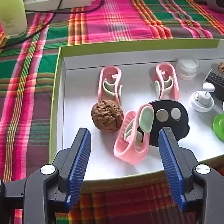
- For a two-finger grasp, how wide is the brown walnut at (107, 115)? Roughly is fine. Use a full sentence.
- To fit around the brown walnut at (107, 115), the fingers should spread 3 cm.
- Which is farther out, the white tray at (75, 65) or the brown walnut at (107, 115)? Use a full sentence.
- Comparing how far the white tray at (75, 65) and the brown walnut at (107, 115) are from the camera, the farther is the white tray.
- Could you estimate how far the black disc at (168, 118) is from the camera? Roughly is fine. Use a full sentence.
- The black disc at (168, 118) is at a depth of 15 cm.
